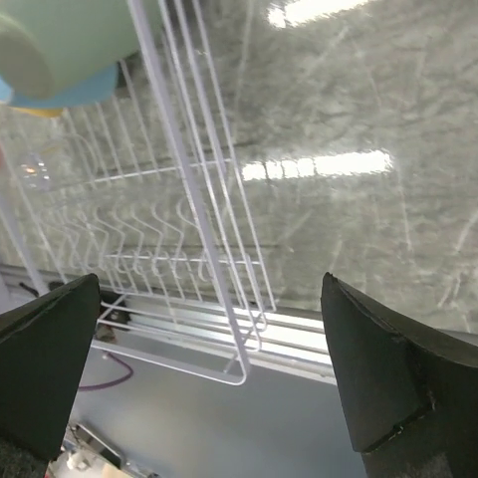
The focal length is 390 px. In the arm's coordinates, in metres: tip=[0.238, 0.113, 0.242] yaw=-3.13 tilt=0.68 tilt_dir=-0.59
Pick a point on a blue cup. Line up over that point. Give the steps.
Blue cup: at (96, 89)
Going straight down, the gripper lands at: (375, 144)
Gap right in the image ≈ -0.265 m
Gap up in the image ≈ 0.029 m
Image right, in the arm's axes = (cos(yaw), sin(yaw)) = (cos(-3.13), sin(-3.13)) = (-1.000, -0.012)
Image up, in the arm's axes = (-sin(yaw), cos(yaw)) = (0.012, -1.000)
Move = gap right × image right + gap up × image up = -0.265 × (-1.000, -0.012) + 0.029 × (0.012, -1.000) = (0.265, -0.026) m
Target = tip + move = (0.238, 0.113) + (0.265, -0.026) = (0.503, 0.087) m
Distance to move = √(0.265² + (-0.026)²) = 0.266 m
Lined up before the move (within 0.02 m)? 0.266 ≥ 0.02, so no
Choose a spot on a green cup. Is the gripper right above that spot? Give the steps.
Green cup: at (45, 45)
Going straight down, the gripper lands at: (375, 144)
Gap right in the image ≈ -0.174 m
Gap up in the image ≈ 0.076 m
Image right, in the arm's axes = (cos(yaw), sin(yaw)) = (cos(-3.13), sin(-3.13)) = (-1.000, -0.012)
Image up, in the arm's axes = (-sin(yaw), cos(yaw)) = (0.012, -1.000)
Move = gap right × image right + gap up × image up = -0.174 × (-1.000, -0.012) + 0.076 × (0.012, -1.000) = (0.175, -0.074) m
Target = tip + move = (0.238, 0.113) + (0.175, -0.074) = (0.413, 0.039) m
Distance to move = √(0.175² + (-0.074)²) = 0.190 m
Lined up (within 0.02 m)? 0.190 ≥ 0.02, so no
